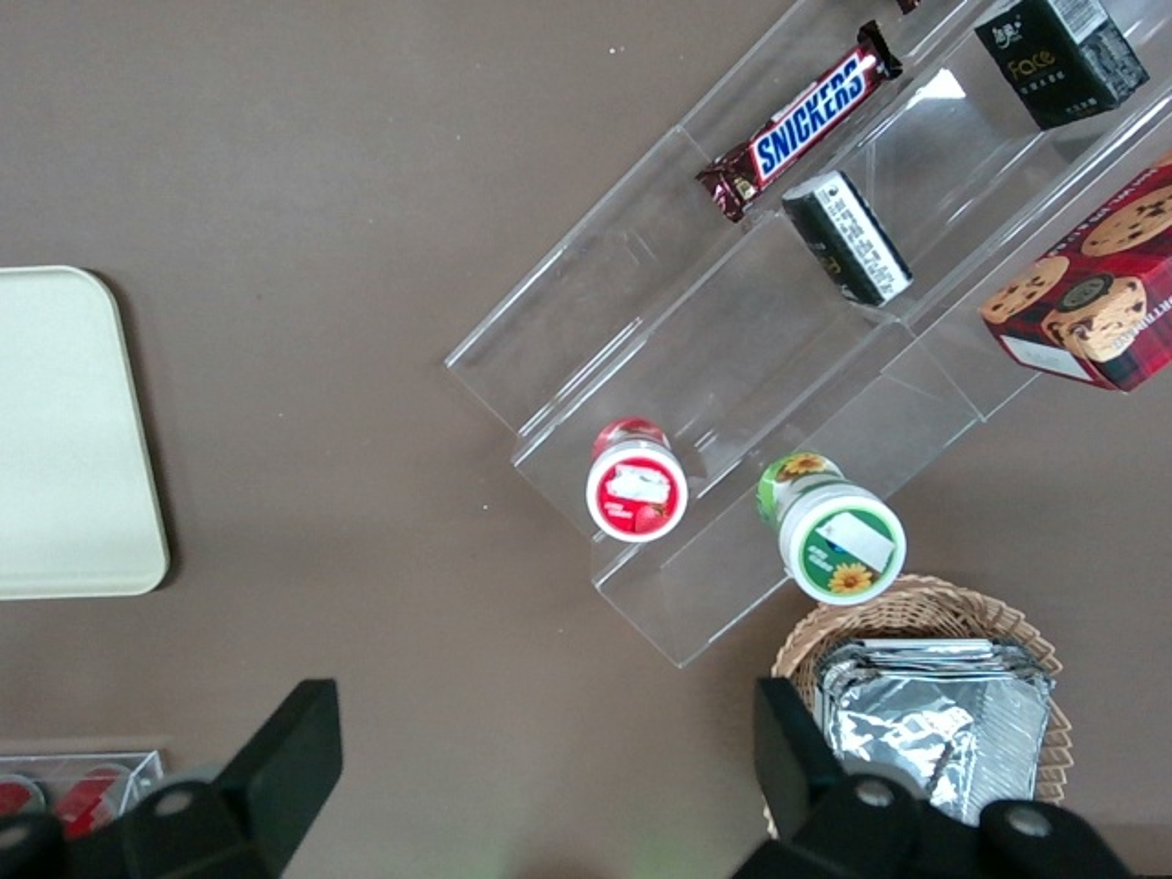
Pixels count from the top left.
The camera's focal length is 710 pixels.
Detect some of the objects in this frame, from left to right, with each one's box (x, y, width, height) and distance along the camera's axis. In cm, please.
- white plastic tray: [0, 267, 168, 332]; 57.2 cm
- clear plastic container: [0, 751, 163, 66]; 61.4 cm
- clear plastic container: [447, 0, 538, 432]; 51.7 cm
- clear acrylic display stand: [449, 0, 723, 665]; 52.8 cm
- white red-labeled jar: [586, 418, 103, 124]; 38.3 cm
- brown candy bar: [696, 22, 207, 200]; 46.3 cm
- white red-labeled jar: [756, 452, 150, 152]; 32.3 cm
- round wicker basket: [773, 575, 300, 229]; 55.6 cm
- small black box: [782, 172, 130, 134]; 37.4 cm
- silver foil package: [815, 639, 238, 187]; 53.7 cm
- small black box: [976, 0, 172, 128]; 35.8 cm
- red cookie box: [980, 152, 192, 238]; 30.0 cm

